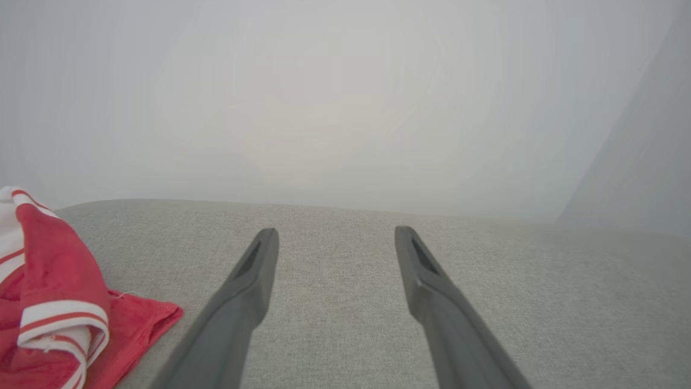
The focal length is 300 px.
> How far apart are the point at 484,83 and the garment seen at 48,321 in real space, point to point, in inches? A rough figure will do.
Around 24 in.
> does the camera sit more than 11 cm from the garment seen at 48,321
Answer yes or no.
yes
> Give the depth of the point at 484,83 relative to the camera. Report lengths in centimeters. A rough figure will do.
The depth is 51 cm.
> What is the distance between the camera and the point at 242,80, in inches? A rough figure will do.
I'd say 19 in.
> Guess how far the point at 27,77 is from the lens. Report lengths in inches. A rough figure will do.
About 17 in.
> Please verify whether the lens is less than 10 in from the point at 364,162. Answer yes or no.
no
